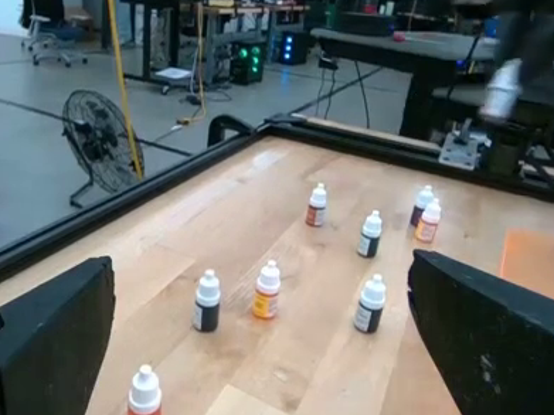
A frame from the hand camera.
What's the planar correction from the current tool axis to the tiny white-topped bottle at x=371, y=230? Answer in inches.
It's 6 inches right and 6 inches down.
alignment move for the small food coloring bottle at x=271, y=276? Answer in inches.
1 inch to the right, then 5 inches down.
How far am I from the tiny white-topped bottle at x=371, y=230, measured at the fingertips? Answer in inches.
15 inches.
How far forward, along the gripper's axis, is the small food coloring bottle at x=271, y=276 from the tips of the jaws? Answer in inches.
9 inches.
